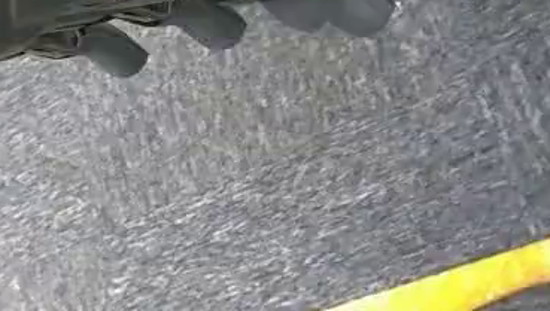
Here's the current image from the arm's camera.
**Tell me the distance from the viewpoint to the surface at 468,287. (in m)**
Approximately 0.548 m

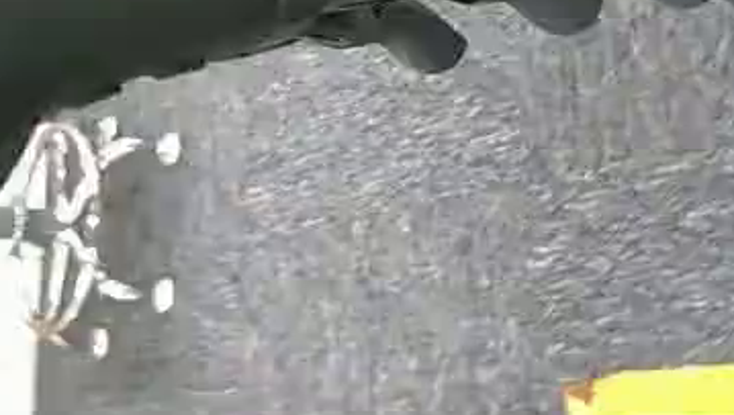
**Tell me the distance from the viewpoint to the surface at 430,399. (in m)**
Approximately 0.792 m

